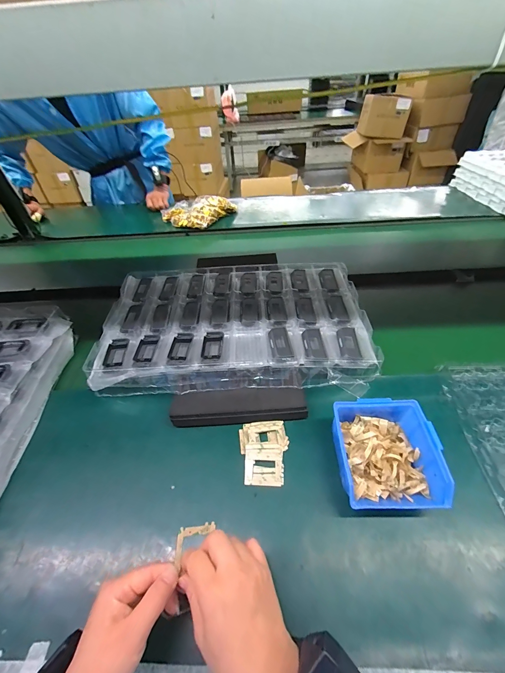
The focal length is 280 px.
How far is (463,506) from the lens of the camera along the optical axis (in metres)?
0.374

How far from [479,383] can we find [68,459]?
696 millimetres

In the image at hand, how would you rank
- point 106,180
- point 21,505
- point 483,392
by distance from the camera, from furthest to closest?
point 106,180 → point 483,392 → point 21,505

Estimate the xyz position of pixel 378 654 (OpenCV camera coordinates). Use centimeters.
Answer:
(12.8, 32.3, 28.8)

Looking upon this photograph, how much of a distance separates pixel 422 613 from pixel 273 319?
0.435 m

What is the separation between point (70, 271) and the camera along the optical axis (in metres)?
1.002

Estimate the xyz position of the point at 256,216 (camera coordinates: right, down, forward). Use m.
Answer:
(0.016, -0.452, 1.072)

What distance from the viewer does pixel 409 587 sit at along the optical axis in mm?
323

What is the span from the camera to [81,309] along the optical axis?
2.213 ft

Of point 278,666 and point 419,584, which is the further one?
point 419,584

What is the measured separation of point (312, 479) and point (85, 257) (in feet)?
3.209

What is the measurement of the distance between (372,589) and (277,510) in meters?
0.131

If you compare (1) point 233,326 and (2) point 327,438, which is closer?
(2) point 327,438

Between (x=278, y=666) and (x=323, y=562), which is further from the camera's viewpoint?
(x=323, y=562)

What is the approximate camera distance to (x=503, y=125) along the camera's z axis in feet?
5.879

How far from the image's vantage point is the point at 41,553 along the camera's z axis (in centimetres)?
36.9

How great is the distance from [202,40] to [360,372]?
6.374ft

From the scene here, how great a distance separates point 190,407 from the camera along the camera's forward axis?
1.503ft

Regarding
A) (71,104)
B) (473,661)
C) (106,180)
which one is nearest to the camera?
(473,661)

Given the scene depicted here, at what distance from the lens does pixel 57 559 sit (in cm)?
36.3

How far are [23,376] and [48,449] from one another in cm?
13.1

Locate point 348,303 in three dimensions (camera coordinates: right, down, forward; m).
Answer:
(0.200, -0.069, 0.593)

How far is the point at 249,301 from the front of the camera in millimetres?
591
